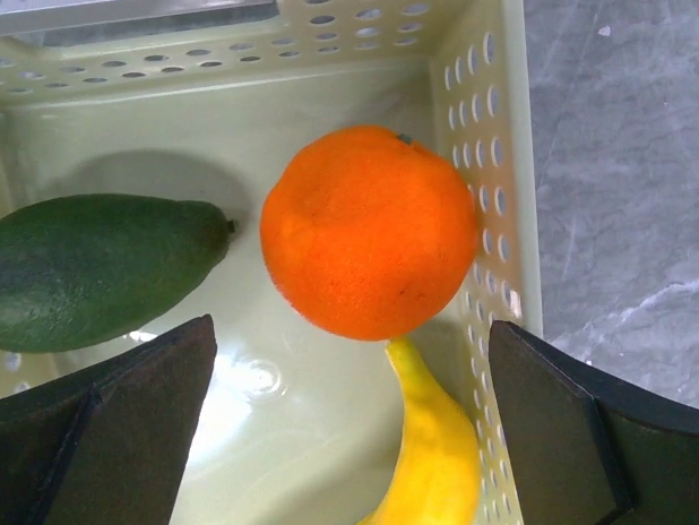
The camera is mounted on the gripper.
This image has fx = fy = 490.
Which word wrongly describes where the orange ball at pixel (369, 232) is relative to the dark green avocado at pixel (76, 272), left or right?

left

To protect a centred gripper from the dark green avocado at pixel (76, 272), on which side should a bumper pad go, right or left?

left

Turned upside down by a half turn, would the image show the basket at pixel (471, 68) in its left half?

yes

